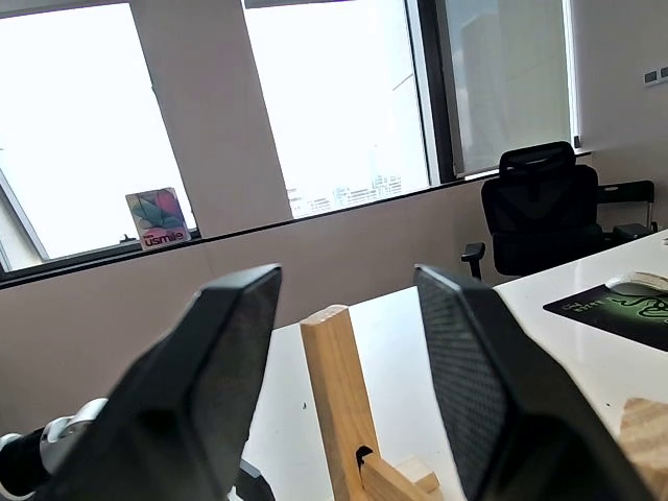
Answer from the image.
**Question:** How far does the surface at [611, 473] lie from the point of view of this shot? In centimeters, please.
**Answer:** Looks like 4.5 centimeters.

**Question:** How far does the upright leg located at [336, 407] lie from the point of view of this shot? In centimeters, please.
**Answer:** Looks like 20.7 centimeters.

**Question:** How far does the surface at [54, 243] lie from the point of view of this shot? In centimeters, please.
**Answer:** Looks like 172.1 centimeters.

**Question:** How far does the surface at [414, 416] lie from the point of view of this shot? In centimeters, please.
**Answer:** Looks like 44.6 centimeters.

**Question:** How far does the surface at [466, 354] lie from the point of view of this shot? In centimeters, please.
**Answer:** Looks like 7.1 centimeters.

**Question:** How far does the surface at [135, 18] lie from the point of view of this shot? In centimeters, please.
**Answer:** Looks like 147.1 centimeters.

